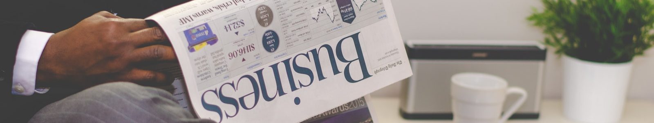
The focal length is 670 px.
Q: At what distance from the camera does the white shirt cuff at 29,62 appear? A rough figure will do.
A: Approximately 81 centimeters.
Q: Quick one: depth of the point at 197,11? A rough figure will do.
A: Approximately 77 centimeters.
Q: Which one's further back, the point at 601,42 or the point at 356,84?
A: The point at 601,42.
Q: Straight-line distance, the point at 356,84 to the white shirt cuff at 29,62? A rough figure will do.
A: Approximately 40 centimeters.
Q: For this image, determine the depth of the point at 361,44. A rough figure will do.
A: Approximately 85 centimeters.
